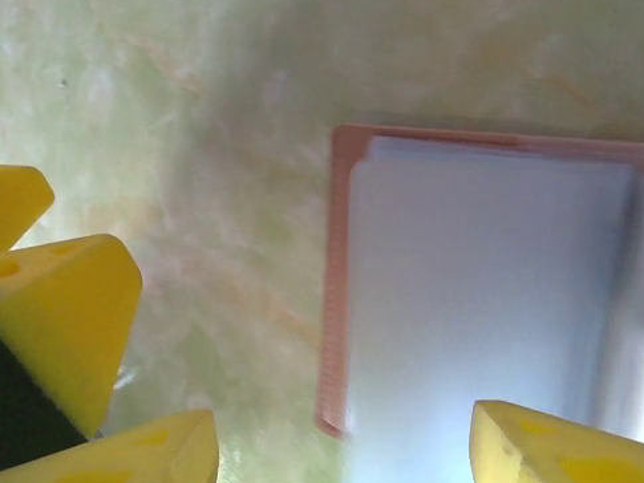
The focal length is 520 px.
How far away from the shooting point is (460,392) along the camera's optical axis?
144mm

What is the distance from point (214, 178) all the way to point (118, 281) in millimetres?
101

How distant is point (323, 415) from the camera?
189 millimetres

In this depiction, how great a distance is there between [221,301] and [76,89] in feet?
0.490

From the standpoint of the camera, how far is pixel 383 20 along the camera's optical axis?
15.1cm

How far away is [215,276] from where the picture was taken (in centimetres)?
21.8

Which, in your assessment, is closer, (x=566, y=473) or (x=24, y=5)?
(x=566, y=473)

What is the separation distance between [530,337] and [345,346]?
6.6 centimetres

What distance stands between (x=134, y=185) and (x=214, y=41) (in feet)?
0.282

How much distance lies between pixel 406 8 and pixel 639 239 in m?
0.088

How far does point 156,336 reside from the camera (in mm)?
254

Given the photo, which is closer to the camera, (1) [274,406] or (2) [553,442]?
(2) [553,442]

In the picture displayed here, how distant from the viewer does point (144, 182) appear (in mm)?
244

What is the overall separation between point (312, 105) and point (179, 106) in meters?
0.074

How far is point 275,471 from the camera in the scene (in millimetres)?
210

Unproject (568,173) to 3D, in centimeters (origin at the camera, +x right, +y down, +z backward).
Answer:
(5.7, -1.6, -11.7)

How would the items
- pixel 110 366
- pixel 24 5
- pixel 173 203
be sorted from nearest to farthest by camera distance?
pixel 110 366
pixel 173 203
pixel 24 5

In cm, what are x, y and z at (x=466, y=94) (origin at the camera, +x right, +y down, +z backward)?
(3.9, -4.0, -13.8)

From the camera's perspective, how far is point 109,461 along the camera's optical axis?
73mm

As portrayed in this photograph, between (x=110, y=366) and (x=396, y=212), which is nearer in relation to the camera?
(x=110, y=366)

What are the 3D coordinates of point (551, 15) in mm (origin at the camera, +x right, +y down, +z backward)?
(56, -55, -121)

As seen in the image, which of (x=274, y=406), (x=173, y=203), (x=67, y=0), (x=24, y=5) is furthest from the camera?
(x=24, y=5)

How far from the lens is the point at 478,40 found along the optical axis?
134mm
